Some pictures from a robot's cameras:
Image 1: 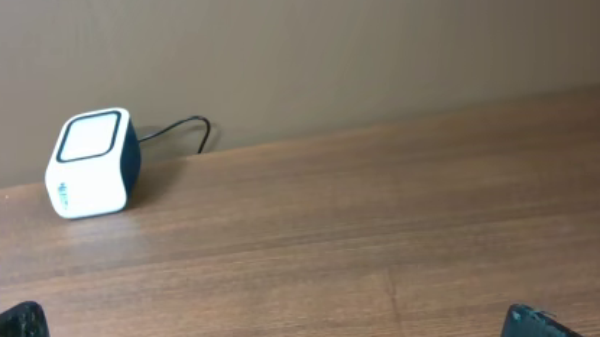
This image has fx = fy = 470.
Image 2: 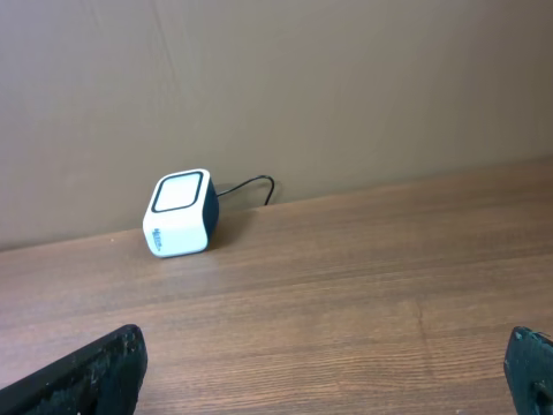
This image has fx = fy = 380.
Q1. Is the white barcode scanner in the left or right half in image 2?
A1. left

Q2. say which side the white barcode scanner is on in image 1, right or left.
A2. left

